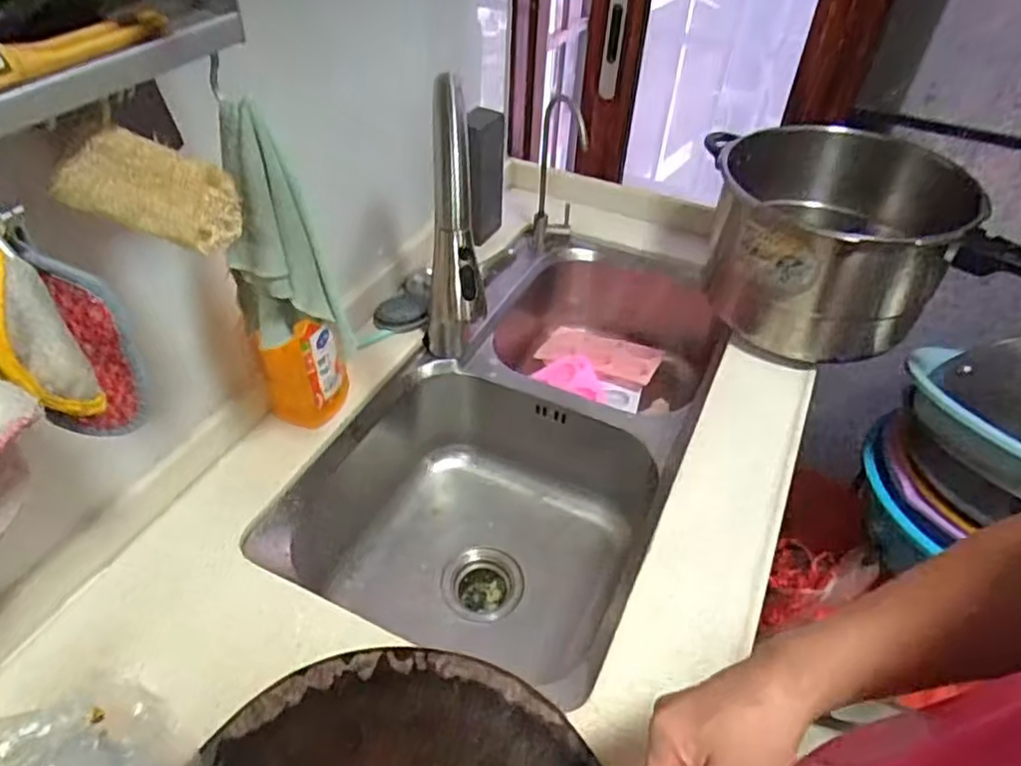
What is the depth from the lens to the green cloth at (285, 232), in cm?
56.0
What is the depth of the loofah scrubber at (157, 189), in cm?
42.7
